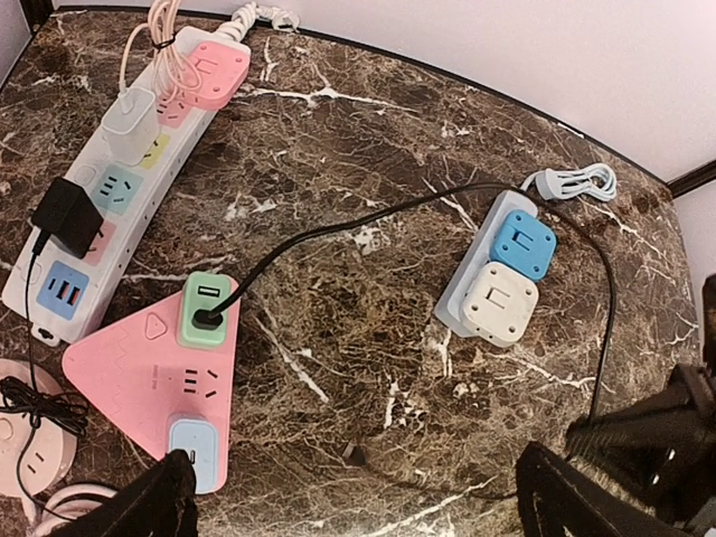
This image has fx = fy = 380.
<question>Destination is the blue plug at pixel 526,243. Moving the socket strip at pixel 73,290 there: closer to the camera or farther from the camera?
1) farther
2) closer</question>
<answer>1</answer>
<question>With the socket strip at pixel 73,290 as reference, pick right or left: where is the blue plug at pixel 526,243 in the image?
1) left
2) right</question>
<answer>2</answer>
